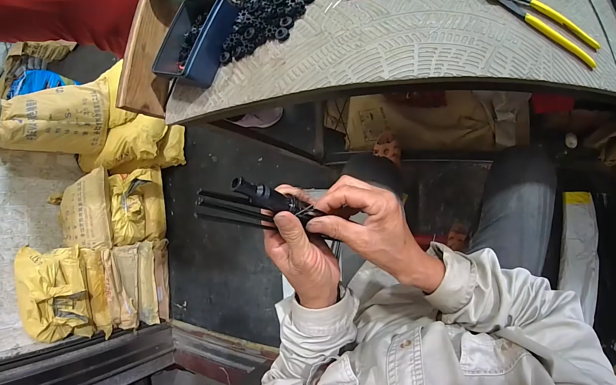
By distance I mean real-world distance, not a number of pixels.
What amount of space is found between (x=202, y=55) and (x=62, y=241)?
5.009ft

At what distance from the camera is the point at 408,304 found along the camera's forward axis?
1.373 feet

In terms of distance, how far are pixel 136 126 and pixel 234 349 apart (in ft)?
3.83

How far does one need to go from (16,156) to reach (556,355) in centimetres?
190.3

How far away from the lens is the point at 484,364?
0.707 feet

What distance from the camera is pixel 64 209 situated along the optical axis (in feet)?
4.00

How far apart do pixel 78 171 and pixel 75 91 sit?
1.569 feet

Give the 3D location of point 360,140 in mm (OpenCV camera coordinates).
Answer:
(174, -175, 996)

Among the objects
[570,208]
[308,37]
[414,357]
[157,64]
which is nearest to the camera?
[414,357]

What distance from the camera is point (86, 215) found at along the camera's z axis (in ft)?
3.75

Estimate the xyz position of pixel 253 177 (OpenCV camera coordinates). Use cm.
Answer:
(-23.2, -6.6, 129.5)

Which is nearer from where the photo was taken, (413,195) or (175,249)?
(413,195)

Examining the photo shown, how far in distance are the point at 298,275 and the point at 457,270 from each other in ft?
0.54

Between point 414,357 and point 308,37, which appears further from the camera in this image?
point 308,37

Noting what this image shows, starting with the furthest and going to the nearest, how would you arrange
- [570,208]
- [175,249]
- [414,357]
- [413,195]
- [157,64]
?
[175,249]
[413,195]
[570,208]
[157,64]
[414,357]

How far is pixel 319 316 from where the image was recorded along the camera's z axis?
1.008 ft

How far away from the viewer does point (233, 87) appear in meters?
0.42

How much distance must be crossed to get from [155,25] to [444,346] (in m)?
0.63

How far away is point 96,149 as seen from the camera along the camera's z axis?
1290 mm

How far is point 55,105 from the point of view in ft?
3.42

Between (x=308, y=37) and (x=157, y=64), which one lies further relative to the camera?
(x=157, y=64)

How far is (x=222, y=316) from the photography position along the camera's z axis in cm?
129.9

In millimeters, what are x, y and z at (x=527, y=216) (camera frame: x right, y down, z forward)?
(359, 25, 404)
